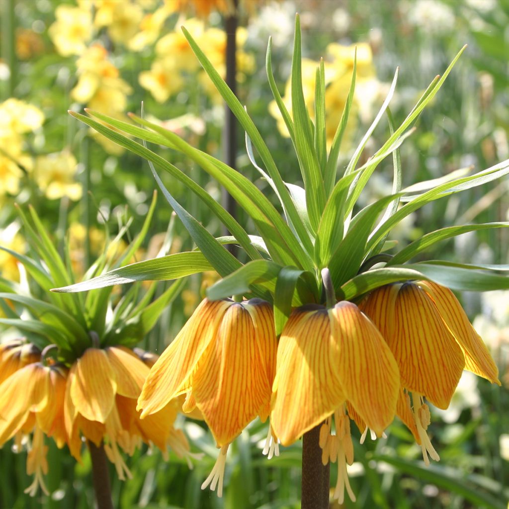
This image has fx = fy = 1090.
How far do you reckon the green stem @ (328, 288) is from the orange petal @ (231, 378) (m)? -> about 0.050 meters
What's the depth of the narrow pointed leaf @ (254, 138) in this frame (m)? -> about 0.432 meters
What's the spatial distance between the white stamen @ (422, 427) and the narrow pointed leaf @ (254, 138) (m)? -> about 0.134 meters
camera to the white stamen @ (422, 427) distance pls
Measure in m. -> about 0.434 meters
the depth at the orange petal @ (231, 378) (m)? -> about 0.406 meters
